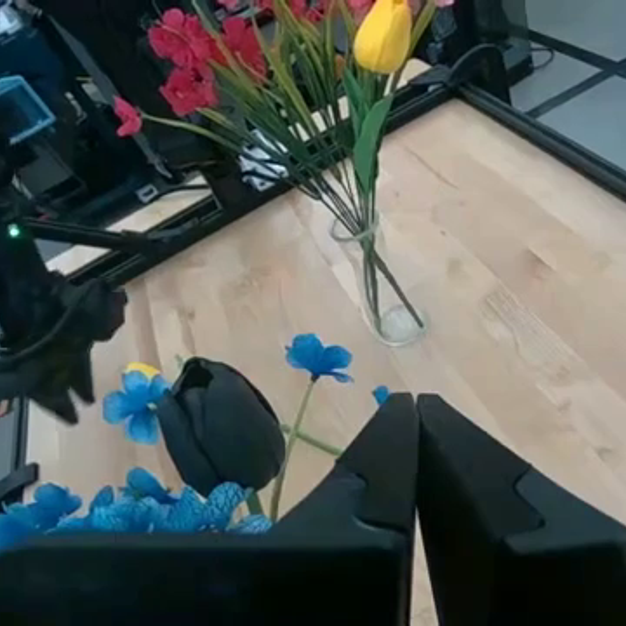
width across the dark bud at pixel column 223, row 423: 3.2 cm.
